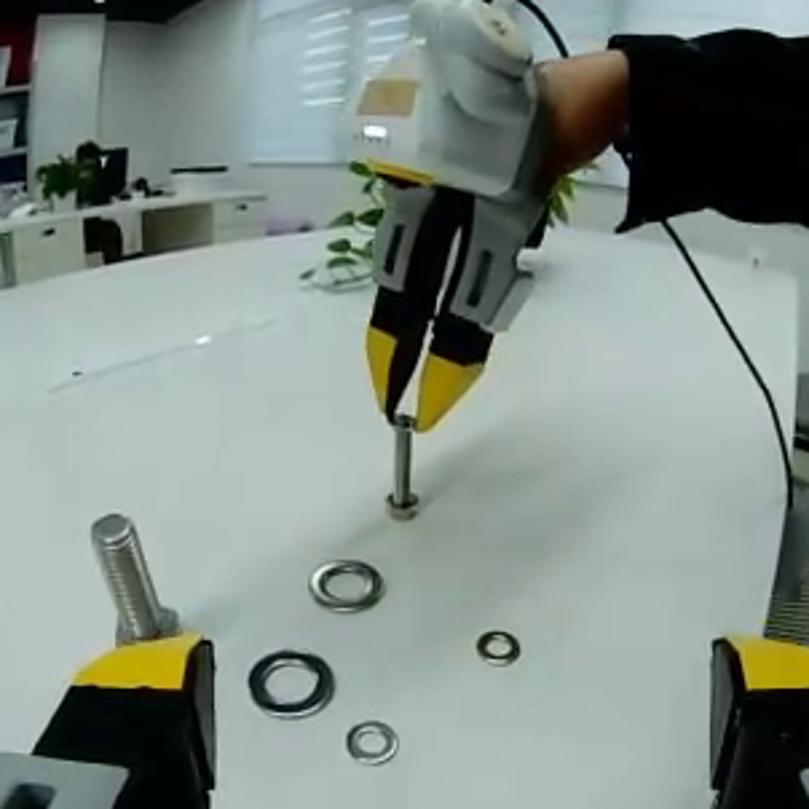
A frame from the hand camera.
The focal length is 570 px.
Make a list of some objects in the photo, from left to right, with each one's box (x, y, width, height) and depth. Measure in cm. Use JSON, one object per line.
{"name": "silver metal washer", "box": [346, 721, 53, 45], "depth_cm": 18.4}
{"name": "silver metal washer", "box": [477, 630, 43, 37], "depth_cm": 23.5}

